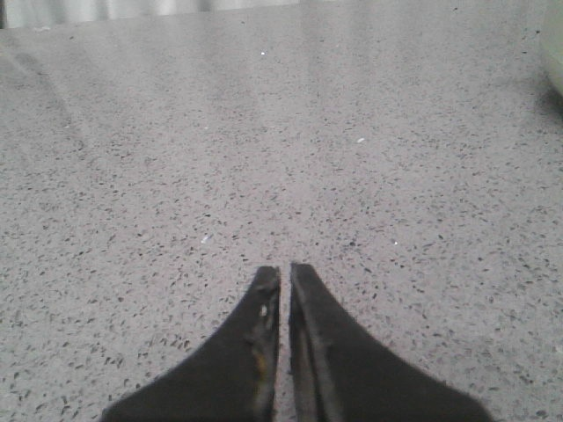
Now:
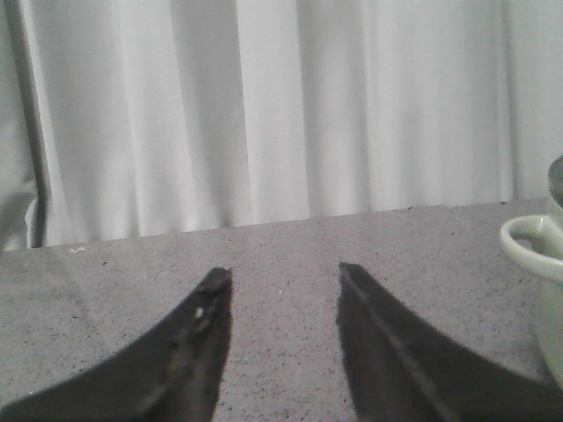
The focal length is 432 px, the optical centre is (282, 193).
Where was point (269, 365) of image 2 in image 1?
[246, 100]
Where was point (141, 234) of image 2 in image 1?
[111, 15]
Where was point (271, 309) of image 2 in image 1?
[251, 65]
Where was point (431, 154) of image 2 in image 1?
out of view
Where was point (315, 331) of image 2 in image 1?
[297, 78]
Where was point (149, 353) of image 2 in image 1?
on the gripper
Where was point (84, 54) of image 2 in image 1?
out of view
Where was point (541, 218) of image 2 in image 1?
out of view
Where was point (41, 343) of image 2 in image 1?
[4, 90]
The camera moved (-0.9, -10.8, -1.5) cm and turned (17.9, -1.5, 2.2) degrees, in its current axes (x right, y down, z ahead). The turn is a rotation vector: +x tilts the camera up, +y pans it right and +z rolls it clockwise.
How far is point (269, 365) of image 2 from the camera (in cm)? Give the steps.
In image 1: (246, 100)
Lens distortion: small
Corrected for the turn = (246, 100) rotated by (-17.9, 1.5, -2.2) degrees = (257, 238)
Disparity in y = 238 - 365 = -127 px
Pixels from centre = 238 - 193 = 45 px
Depth = (focal length * move down - pixels from centre * move ahead) / disparity = (432 * (-10.8) - 45 * (-1.5)) / (-127) = (-4665.6 - (-67.5)) / (-127) = -4598.1 / (-127) = 36.2 cm
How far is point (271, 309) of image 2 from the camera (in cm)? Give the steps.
In image 1: (251, 65)
Lens distortion: small
Corrected for the turn = (251, 65) rotated by (-17.9, 1.5, -2.2) degrees = (261, 205)
Disparity in y = 205 - 309 = -104 px
Pixels from centre = 205 - 193 = 12 px
Depth = (focal length * move down - pixels from centre * move ahead) / disparity = (432 * (-10.8) - 12 * (-1.5)) / (-104) = (-4665.6 - (-18)) / (-104) = -4647.6 / (-104) = 44.7 cm
